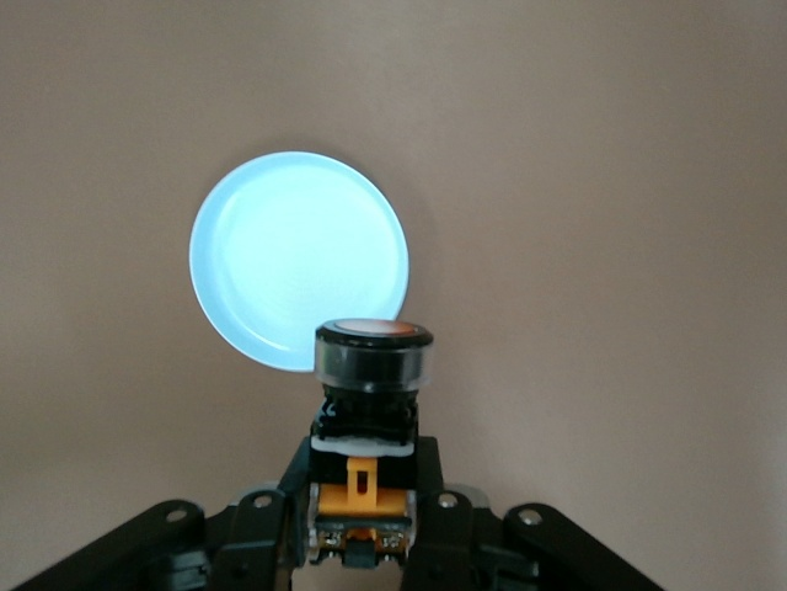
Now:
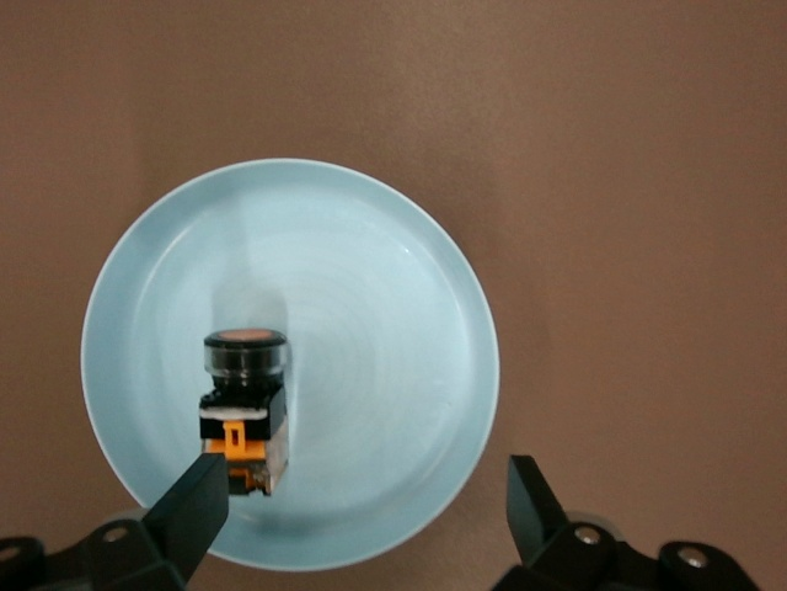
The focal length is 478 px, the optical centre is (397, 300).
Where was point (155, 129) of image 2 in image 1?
[198, 155]
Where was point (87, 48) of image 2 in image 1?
[153, 120]
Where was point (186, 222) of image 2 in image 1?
[227, 200]
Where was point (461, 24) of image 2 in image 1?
[345, 58]
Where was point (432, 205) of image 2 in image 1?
[353, 161]
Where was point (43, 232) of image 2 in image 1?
[153, 224]
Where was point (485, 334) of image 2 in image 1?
[394, 222]
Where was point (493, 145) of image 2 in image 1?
[378, 121]
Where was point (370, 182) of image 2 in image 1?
[316, 157]
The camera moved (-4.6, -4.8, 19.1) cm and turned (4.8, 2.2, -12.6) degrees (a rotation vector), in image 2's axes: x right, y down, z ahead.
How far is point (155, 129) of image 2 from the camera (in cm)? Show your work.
In image 1: (198, 155)
Lens distortion: small
Corrected for the turn = (198, 155) rotated by (-4.8, -2.2, 12.6) degrees = (214, 154)
Parallax in x = 214 - 155 = 59 px
Pixels from centre = 214 - 397 = -183 px
Depth = (focal length * move right - pixels from centre * move ahead) / parallax = (478 * (-4.6) - (-183) * 19.1) / 59 = (-2198.8 - (-3495.3)) / 59 = 1296.5 / 59 = 22.0 cm
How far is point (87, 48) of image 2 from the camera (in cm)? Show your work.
In image 1: (153, 120)
Lens distortion: small
Corrected for the turn = (153, 120) rotated by (-4.8, -2.2, 12.6) degrees = (178, 112)
Parallax in x = 178 - 87 = 91 px
Pixels from centre = 178 - 397 = -219 px
Depth = (focal length * move right - pixels from centre * move ahead) / parallax = (478 * (-4.6) - (-219) * 19.1) / 91 = (-2198.8 - (-4182.9)) / 91 = 1984.1 / 91 = 21.8 cm
